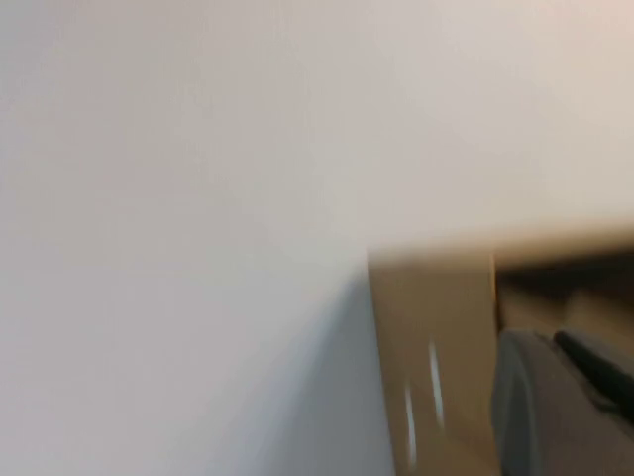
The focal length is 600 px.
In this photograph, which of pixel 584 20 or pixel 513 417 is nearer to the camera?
pixel 513 417

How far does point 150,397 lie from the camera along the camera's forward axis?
0.656 m

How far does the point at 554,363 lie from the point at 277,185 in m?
0.599

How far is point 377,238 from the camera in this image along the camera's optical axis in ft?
2.345

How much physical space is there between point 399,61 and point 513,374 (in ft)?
2.156

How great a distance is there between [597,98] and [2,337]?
0.752m

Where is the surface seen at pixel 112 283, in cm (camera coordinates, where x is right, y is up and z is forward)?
(-22.0, -4.2, 64.4)

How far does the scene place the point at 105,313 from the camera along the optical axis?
0.643 m

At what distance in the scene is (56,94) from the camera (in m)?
0.617

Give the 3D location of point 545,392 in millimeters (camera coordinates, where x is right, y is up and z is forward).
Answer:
(34, -22, 91)

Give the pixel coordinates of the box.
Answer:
(430,356)

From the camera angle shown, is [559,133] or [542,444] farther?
[559,133]

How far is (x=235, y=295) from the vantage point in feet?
2.225

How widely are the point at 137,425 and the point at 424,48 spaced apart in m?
0.539

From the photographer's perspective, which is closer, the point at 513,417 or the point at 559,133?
the point at 513,417

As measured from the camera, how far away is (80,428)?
637 millimetres

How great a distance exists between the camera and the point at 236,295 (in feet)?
2.227

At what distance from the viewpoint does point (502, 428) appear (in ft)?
0.362
